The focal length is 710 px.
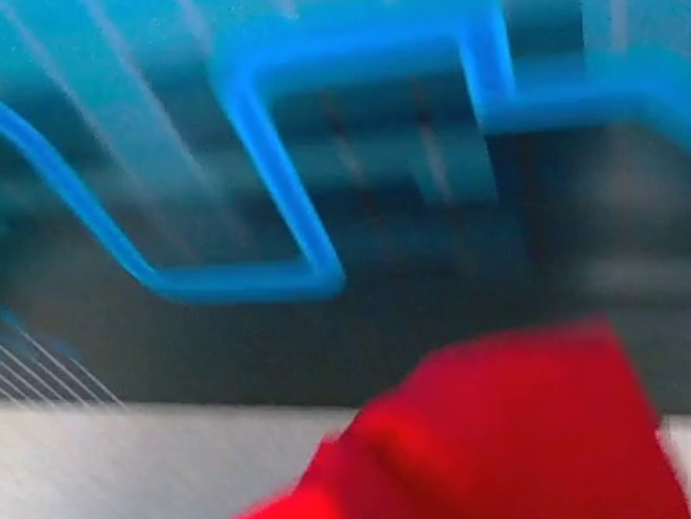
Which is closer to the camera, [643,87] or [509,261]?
[643,87]

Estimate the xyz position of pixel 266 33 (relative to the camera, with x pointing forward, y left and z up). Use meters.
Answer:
(0.269, 0.029, 0.083)

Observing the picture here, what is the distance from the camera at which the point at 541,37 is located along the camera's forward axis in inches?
9.63

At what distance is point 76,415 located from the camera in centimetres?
57.4

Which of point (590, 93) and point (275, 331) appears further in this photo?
point (275, 331)

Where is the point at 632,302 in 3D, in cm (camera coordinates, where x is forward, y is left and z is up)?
(34.3, -14.2, -2.1)

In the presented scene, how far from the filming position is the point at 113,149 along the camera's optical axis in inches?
13.22

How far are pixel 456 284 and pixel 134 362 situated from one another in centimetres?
25.9

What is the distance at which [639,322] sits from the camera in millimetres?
353

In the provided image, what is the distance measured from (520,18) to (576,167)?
0.070m

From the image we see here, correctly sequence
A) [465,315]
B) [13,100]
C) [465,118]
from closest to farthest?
[465,118] < [13,100] < [465,315]

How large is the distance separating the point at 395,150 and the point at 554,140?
0.212ft

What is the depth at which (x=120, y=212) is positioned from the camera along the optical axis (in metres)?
0.373

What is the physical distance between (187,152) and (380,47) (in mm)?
110

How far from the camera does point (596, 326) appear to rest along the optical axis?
0.363 meters

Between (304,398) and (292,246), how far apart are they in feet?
0.546

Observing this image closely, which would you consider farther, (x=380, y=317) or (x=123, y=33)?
(x=380, y=317)

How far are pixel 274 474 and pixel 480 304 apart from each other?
0.678ft

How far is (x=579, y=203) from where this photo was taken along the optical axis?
0.299m

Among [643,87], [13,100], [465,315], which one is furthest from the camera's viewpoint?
[465,315]

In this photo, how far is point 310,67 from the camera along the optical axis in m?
0.276

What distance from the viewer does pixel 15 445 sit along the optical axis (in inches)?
22.66

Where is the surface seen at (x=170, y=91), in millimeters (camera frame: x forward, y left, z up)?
(302, 71, 69)
